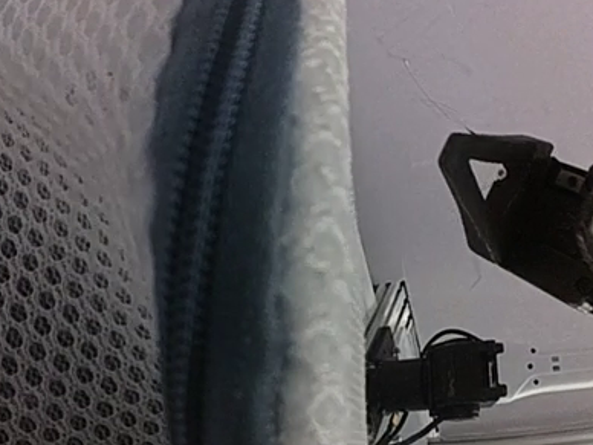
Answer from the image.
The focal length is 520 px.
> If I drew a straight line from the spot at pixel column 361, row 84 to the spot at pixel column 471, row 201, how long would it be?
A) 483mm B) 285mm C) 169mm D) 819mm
A) 483mm
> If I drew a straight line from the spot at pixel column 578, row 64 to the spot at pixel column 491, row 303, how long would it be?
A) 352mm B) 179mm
A) 352mm
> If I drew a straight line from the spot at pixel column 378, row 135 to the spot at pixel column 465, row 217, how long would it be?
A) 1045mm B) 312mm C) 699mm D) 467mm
D) 467mm
